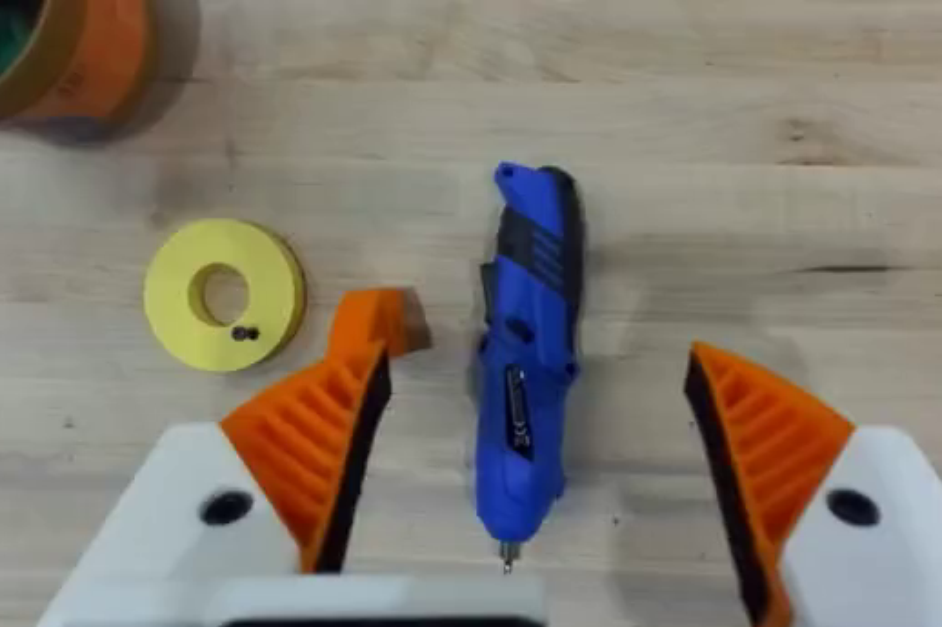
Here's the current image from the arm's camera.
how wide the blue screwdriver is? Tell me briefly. The estimated width of the blue screwdriver is 52 millimeters.
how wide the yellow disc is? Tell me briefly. The estimated width of the yellow disc is 92 millimeters.
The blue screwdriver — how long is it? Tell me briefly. From one end to the other, the blue screwdriver is roughly 198 millimeters.
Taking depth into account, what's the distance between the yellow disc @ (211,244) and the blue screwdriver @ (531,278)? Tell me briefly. The yellow disc @ (211,244) and the blue screwdriver @ (531,278) are 186 millimeters apart.
